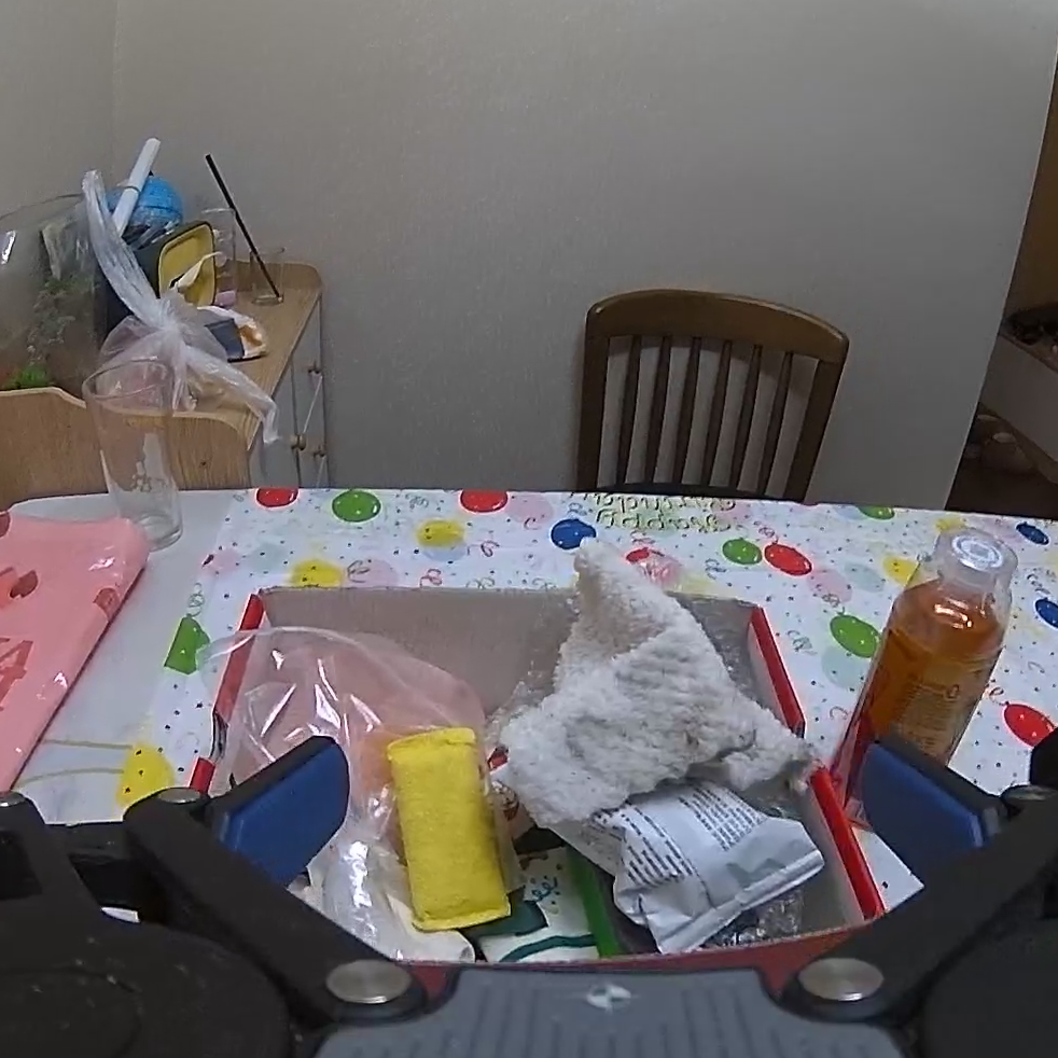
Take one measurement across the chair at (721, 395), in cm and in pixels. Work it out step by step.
Real size ≈ 44.3 cm
Opposite edges: (579, 387), (832, 402)
Size in the image = √((832 − 579)² + (402 − 387)²) = 253 px
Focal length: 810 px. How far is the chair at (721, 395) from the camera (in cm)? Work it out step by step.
Distance from the camera = focal length × real size / size in the image = 810 × 44.3 / 253 = 141.8 cm
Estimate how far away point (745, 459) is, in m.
1.473
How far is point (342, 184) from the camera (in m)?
1.105
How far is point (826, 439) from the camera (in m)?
1.532
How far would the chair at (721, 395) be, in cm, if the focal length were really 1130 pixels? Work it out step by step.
Distance from the camera = focal length × real size / size in the image = 1130 × 44.3 / 253 = 197.9 cm
